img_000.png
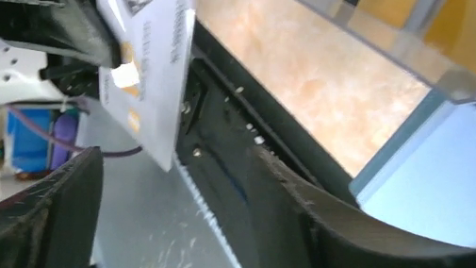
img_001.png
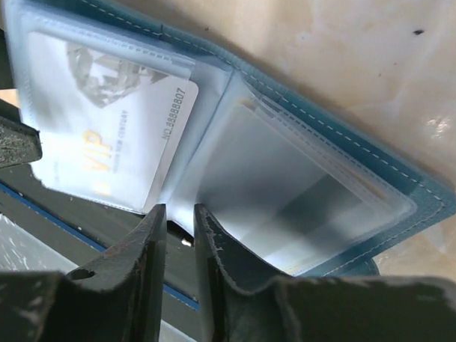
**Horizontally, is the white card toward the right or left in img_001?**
left

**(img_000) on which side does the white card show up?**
left

